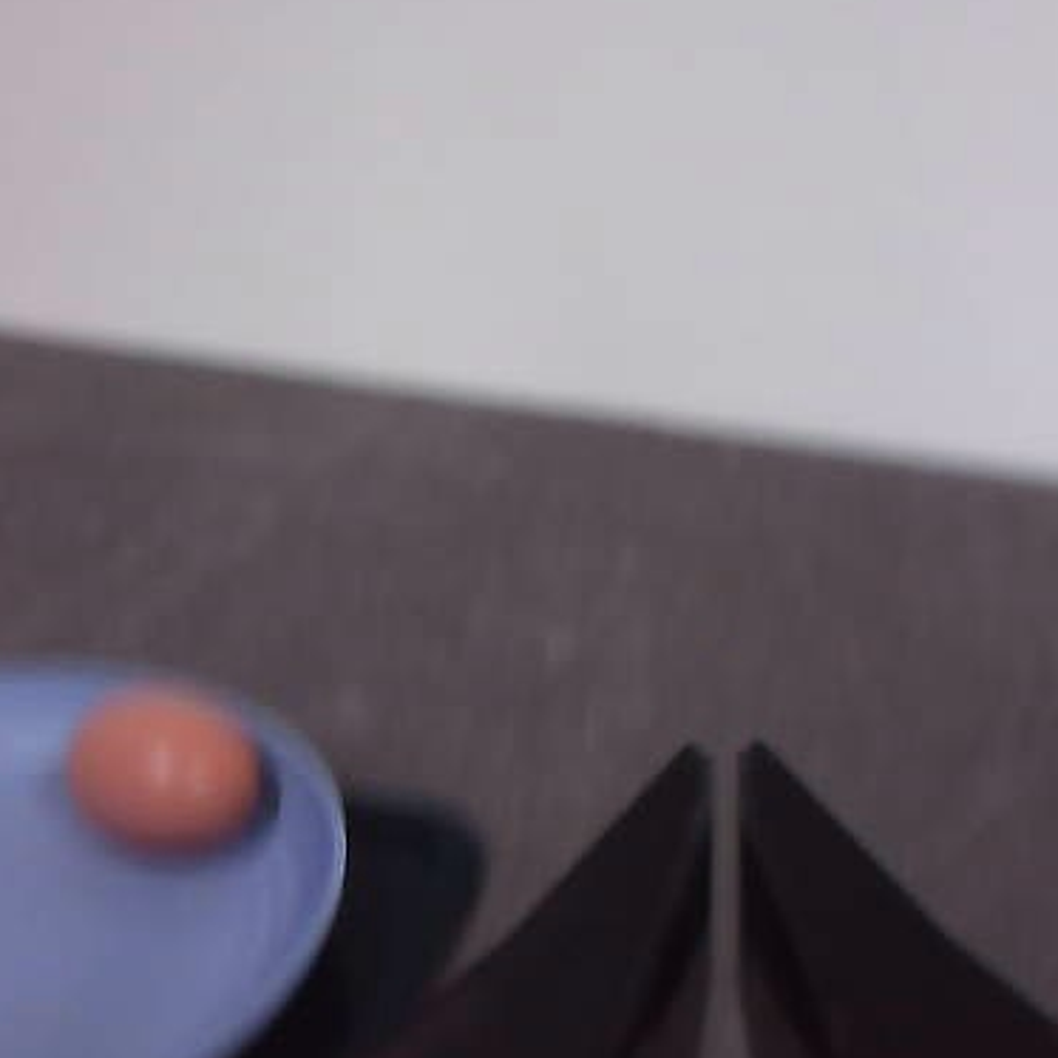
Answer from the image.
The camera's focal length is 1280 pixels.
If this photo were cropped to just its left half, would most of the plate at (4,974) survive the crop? yes
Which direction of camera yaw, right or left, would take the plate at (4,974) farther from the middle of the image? right
